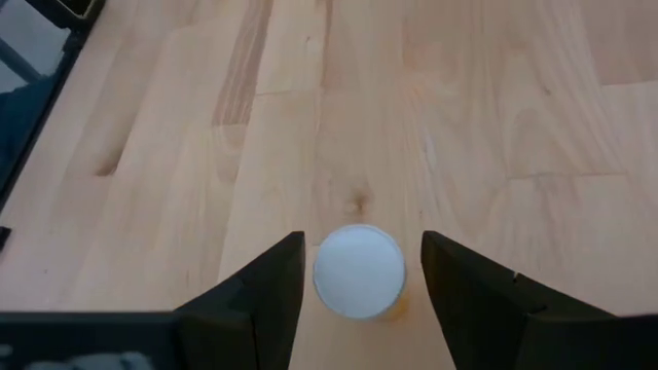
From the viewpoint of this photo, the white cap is 3.8 in away.
